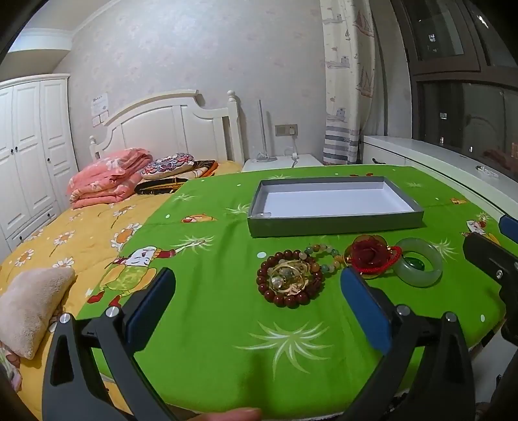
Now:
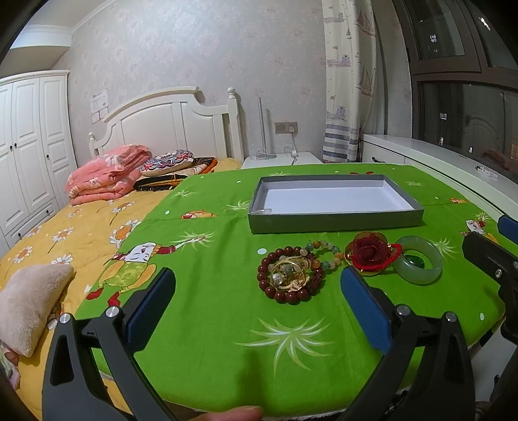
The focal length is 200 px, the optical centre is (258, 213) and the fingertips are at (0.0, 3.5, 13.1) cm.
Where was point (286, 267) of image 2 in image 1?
[285, 271]
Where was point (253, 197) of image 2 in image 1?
[253, 200]
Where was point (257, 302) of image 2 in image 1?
[257, 306]
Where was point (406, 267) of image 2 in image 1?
[406, 270]
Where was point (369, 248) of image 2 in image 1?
[369, 251]
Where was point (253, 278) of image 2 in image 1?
[252, 282]
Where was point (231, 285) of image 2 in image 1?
[231, 289]
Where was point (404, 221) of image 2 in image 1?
[404, 223]
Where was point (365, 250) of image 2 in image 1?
[364, 253]
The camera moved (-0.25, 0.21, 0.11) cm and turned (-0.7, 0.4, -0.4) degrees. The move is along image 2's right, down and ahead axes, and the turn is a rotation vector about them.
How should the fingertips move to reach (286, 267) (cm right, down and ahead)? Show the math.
Same point in image 1: (285, 271)
Lens distortion: small
Without the rotation = (285, 271) rotated by (0.7, -0.4, 0.4) degrees = (283, 268)
Shift in x = 283 − 286 = -3 px, too small to triangulate
Depth ≈ 21.4 cm
Right of the camera ≈ 3.1 cm
Down from the camera ≈ 6.0 cm
Offset = (right, down, depth) − fingertips = (3.1, 6.0, 21.4) − (0.0, 3.5, 13.1) = (3.1, 2.5, 8.3) cm
Between the fingers? no
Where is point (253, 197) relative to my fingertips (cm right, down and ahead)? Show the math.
Same point in image 1: (253, 200)
Lens distortion: small
Without the rotation = (253, 200) rotated by (0.7, -0.4, 0.4) degrees = (252, 198)
Shift in x = 252 − 253 = -1 px, too small to triangulate
Depth ≈ 33.9 cm
Right of the camera = (x − centre x) × depth ÷ focal length = (253 − 258) × 33.9 ÷ 200 = -0.8 cm
Down from the camera = (y − centre y) × depth ÷ focal length = (197 − 213) × 33.9 ÷ 200 = -2.7 cm
Offset = (right, down, depth) − fingertips = (-0.8, -2.7, 33.9) − (0.0, 3.5, 13.1) = (-0.8, -6.2, 20.8) cm
Between the fingers? no
